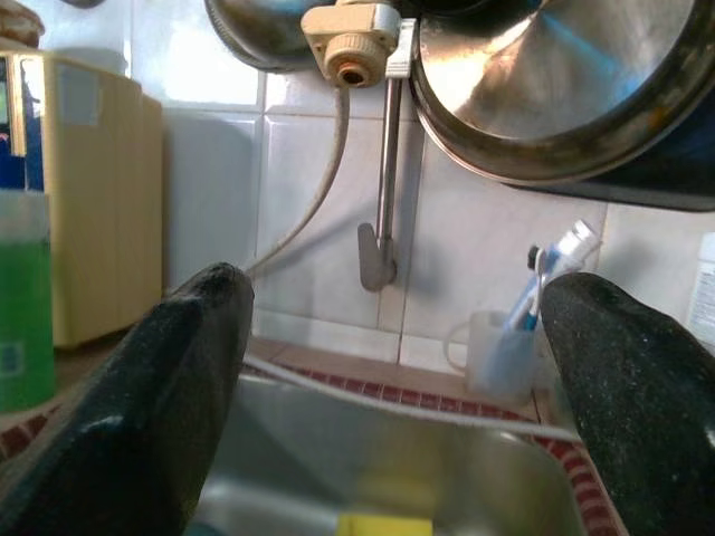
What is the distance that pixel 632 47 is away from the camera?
345 mm

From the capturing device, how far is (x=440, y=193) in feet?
1.601

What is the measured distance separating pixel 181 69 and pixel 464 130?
1.200 ft

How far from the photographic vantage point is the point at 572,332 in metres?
0.090

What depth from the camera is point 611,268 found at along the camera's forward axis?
0.455m

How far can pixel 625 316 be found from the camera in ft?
0.250

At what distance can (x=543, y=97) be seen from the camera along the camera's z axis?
0.380 meters

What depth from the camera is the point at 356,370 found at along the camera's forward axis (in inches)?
19.66

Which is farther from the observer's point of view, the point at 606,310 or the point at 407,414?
the point at 407,414

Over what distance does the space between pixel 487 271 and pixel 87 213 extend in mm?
410

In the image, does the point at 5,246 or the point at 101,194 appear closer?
the point at 5,246

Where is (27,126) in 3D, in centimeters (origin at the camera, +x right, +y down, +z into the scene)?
(-29.3, -11.9, 39.6)

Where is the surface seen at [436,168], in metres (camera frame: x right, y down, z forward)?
(0.085, -0.101, 0.486)

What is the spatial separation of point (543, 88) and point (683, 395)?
37.6cm

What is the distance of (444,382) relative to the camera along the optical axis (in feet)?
1.587

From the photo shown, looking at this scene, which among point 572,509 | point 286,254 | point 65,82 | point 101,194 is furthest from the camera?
point 286,254

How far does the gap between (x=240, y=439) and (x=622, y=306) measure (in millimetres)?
475

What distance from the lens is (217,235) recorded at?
565 millimetres

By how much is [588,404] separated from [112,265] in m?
0.493

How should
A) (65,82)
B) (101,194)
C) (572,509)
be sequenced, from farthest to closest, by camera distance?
(101,194) → (65,82) → (572,509)

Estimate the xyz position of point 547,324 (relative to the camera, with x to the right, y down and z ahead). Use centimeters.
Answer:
(4.3, 1.4, 10.1)

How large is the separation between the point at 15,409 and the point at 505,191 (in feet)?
1.570

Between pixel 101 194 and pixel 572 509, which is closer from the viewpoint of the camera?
pixel 572 509
